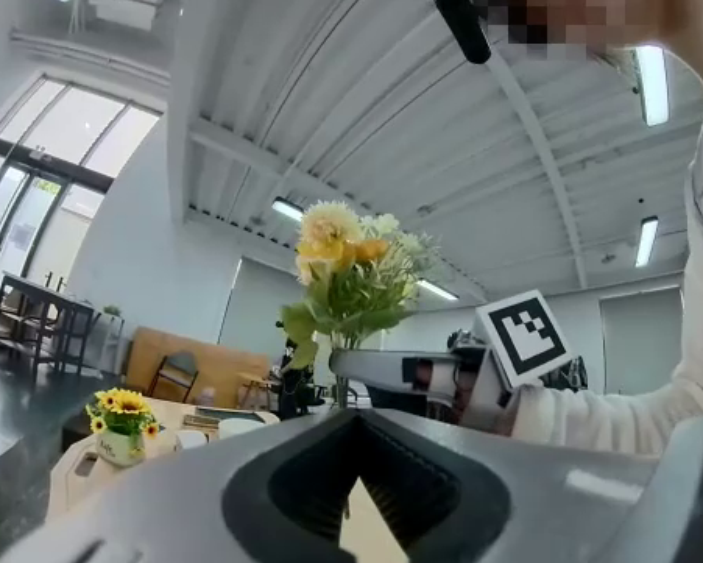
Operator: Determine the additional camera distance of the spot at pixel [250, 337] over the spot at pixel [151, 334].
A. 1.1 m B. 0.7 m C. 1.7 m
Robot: A
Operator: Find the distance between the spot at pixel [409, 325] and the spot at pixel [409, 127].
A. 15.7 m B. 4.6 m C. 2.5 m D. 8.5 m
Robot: B
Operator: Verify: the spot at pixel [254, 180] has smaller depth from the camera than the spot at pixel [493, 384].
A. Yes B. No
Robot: B
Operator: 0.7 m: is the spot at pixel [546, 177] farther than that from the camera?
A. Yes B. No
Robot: A
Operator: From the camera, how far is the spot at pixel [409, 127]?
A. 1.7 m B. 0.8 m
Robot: A
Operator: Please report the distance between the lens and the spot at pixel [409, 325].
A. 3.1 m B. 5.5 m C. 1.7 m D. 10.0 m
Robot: B
